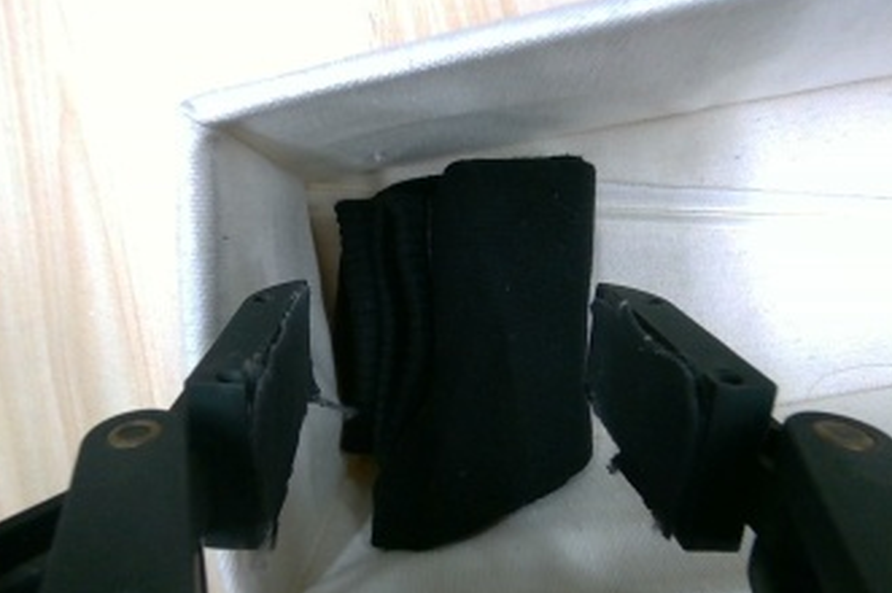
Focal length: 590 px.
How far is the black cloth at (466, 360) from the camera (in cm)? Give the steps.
True span ≈ 11.2 cm
Edge pixels: (466, 163), (466, 535)
Span in pixels = 535 - 163 = 372 px
Distance = focal length * true span / span in pixels = 590 * 11.2 / 372 = 17.8 cm
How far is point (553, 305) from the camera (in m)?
0.174
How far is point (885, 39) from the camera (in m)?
0.145
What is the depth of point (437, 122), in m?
0.139
